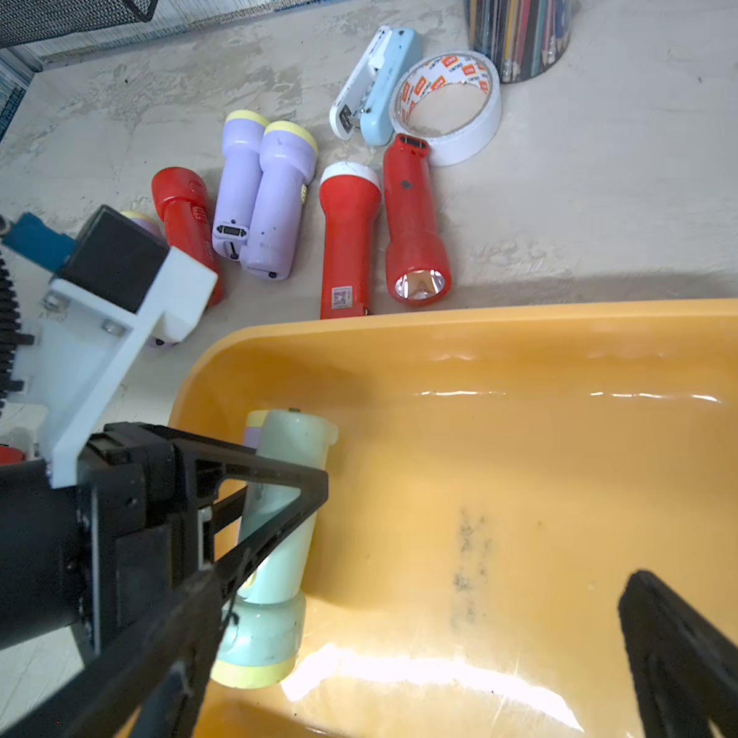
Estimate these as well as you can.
**How far forward of the tool tip is the tape roll at pixel (456,67), along the tool axis? Use inches. Roughly is fine. Answer in JSON.**
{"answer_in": 14}

**Along the gripper's forward direction, how far do the fingertips have left to the lilac flashlight at pixel (288,144)? Use inches. Roughly is fine. Answer in JSON.**
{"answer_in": 13}

**Relative to the hand, does the tape roll at pixel (456,67) fall on the left or right? Answer in JSON.**
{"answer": "right"}

**I'm trying to aim at the red flashlight at pixel (415,257) — tell me the sideways and up/down shift. Use inches. Roughly is fine. Answer in JSON. Use signs: + is right and down.**
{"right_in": 0, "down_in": -1}

**In the tool frame, what's the up-or-down component of the offset to the tape roll at pixel (456,67) from the tool axis? Use inches. Roughly is fine. Answer in JSON. Positive means down.**
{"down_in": -6}

**Which direction and how far sideways to align the fingertips with the lilac flashlight at pixel (288,144)? Use inches. Roughly is fine. Answer in JSON. Positive means right.**
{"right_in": -5}

**So how far away from us is the red flashlight at pixel (415,257) in this picture? Use inches. Roughly is fine. Answer in JSON.**
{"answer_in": 11}

